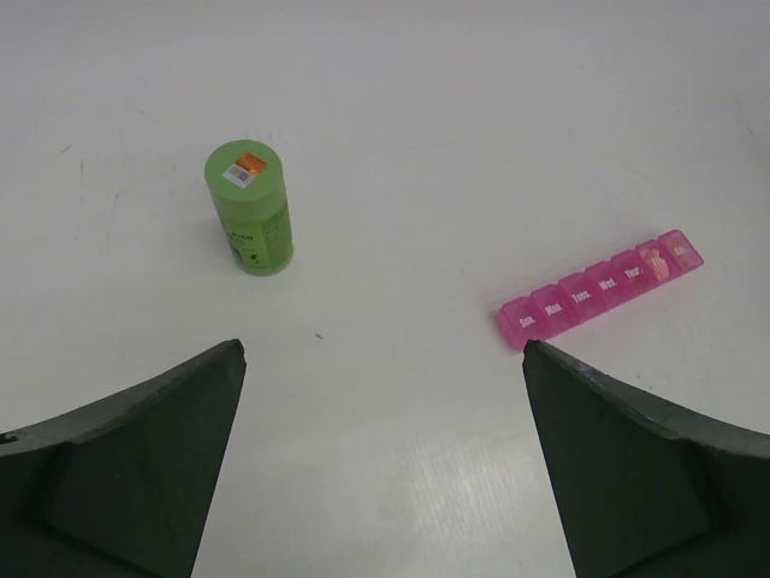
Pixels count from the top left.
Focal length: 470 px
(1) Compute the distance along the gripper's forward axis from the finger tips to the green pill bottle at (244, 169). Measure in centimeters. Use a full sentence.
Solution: The forward offset of the green pill bottle at (244, 169) from the gripper's fingertips along the gripper's axis is 17.1cm.
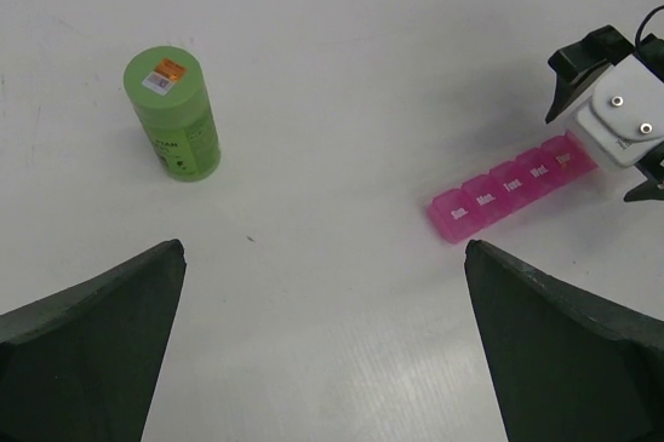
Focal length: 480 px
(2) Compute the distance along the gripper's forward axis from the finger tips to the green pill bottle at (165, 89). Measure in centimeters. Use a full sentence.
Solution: The forward offset of the green pill bottle at (165, 89) from the gripper's fingertips along the gripper's axis is 15.8cm.
